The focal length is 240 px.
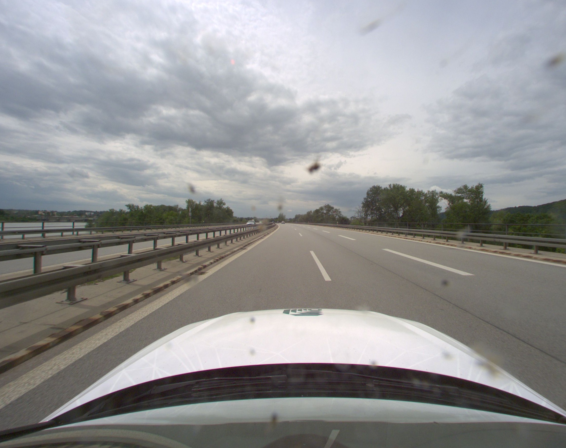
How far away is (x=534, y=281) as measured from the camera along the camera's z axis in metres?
5.10

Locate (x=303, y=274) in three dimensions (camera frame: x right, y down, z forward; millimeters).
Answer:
(601, 1395, 6755)

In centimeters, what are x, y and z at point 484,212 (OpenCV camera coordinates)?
(6643, -357, 7363)

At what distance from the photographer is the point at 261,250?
12.6 metres

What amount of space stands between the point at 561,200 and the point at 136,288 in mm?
101955

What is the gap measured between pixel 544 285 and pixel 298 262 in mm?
6492

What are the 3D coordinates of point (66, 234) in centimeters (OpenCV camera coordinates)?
(-1844, 88, 2186)

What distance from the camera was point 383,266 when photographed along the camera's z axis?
7457 millimetres

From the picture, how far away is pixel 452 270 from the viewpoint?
663cm

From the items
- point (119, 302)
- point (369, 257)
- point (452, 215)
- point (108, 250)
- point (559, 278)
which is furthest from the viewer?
point (452, 215)

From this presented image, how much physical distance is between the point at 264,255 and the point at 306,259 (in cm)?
226

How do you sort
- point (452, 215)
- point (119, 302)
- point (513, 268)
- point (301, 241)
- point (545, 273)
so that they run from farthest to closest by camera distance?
point (452, 215), point (301, 241), point (513, 268), point (545, 273), point (119, 302)

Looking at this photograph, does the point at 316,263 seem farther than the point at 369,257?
No

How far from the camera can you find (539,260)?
24.5 ft

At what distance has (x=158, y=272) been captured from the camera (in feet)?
22.3

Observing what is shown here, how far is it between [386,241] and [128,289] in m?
15.0

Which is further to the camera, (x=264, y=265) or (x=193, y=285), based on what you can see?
(x=264, y=265)

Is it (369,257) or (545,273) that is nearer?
(545,273)

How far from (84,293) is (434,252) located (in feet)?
38.5

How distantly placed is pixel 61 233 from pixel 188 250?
740 inches

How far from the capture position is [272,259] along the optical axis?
9615mm

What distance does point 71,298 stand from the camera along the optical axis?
14.5 feet

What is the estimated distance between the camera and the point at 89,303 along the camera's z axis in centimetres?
435
